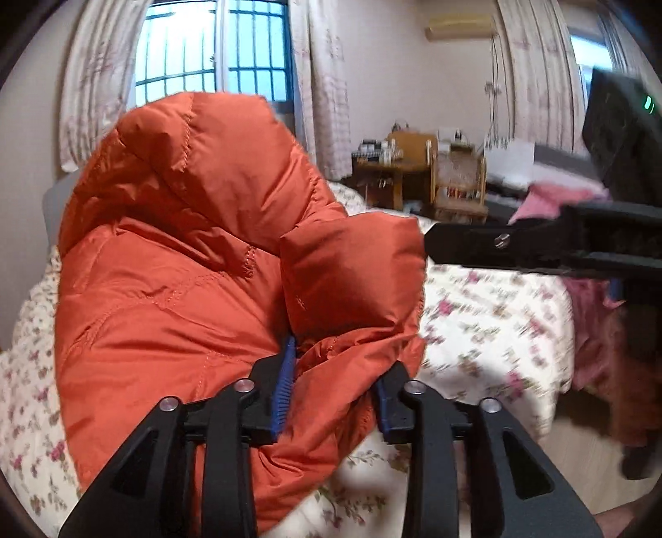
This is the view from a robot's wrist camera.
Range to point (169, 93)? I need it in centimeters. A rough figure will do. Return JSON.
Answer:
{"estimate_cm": 101}
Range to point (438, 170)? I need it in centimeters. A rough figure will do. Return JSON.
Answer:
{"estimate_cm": 162}
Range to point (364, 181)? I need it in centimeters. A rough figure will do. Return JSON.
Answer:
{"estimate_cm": 171}
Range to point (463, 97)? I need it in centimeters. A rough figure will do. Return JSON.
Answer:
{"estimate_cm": 188}
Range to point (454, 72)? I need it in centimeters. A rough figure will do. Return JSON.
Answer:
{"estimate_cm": 176}
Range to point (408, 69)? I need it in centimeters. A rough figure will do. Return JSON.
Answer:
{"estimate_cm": 182}
